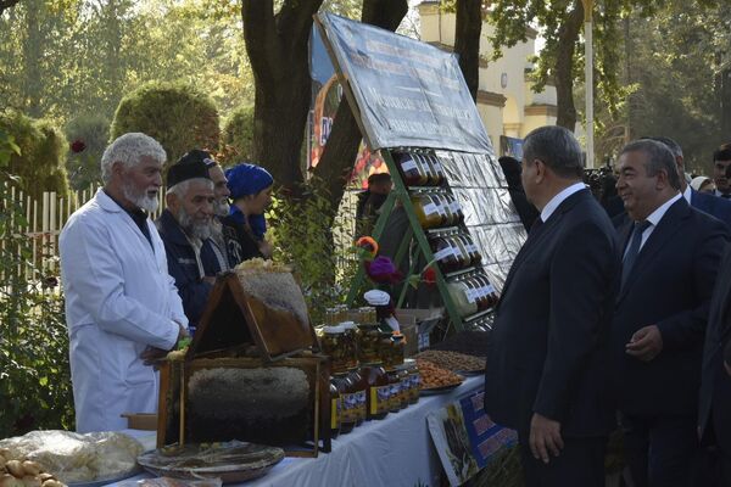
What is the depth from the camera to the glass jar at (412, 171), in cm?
735.5
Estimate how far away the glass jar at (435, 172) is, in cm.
787.1
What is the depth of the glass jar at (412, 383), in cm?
509.0
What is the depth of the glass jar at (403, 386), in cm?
495.3
